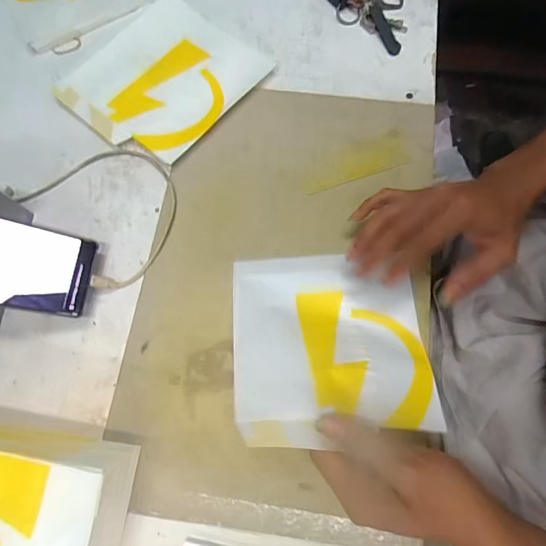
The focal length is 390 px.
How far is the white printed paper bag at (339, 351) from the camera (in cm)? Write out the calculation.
Edge pixels: (233, 382), (435, 382)
Real size: about 17.6 cm
Size in the image = 435 - 233 = 202 px
Distance = focal length * real size / size in the image = 390 * 17.6 / 202 = 34.0 cm
